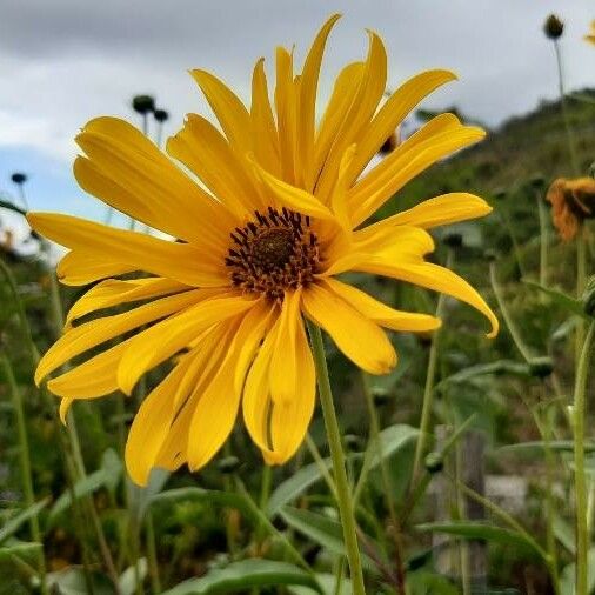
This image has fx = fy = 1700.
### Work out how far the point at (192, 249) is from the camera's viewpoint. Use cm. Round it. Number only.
28

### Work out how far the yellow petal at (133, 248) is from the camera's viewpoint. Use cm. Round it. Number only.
27

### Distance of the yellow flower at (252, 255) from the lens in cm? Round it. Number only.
28

